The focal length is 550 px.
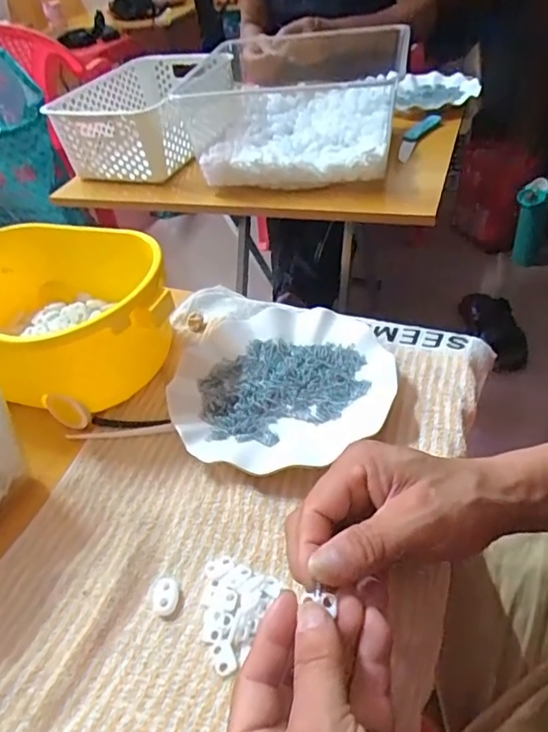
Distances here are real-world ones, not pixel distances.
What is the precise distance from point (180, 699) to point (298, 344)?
295mm

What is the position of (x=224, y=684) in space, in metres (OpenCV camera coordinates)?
(-0.028, 0.178, 0.306)

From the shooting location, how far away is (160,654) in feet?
1.058

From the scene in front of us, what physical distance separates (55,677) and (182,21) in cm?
259.4

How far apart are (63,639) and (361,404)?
0.262 metres

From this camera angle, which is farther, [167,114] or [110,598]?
[167,114]

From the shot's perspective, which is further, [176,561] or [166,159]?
[166,159]

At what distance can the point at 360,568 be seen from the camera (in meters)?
0.270

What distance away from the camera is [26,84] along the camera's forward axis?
1238 mm

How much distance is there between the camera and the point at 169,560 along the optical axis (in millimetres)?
366

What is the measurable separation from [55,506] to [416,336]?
34.1 cm

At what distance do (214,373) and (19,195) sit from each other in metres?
1.092

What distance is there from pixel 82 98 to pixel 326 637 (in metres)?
0.903

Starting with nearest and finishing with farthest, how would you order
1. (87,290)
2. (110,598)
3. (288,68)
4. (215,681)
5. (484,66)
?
(215,681) < (110,598) < (87,290) < (288,68) < (484,66)

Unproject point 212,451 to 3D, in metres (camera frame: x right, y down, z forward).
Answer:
(-0.046, 0.064, 0.411)

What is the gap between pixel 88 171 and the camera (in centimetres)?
89.3

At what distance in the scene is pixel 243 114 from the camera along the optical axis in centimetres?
91.0

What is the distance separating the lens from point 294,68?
1.120 meters

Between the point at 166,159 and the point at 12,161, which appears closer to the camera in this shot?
the point at 166,159

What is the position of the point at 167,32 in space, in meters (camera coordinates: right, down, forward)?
(-0.437, -1.368, 2.245)

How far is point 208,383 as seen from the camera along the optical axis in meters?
0.473

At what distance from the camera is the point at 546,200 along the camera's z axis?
1356 mm

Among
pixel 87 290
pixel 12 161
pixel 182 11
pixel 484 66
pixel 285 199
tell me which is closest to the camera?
pixel 87 290
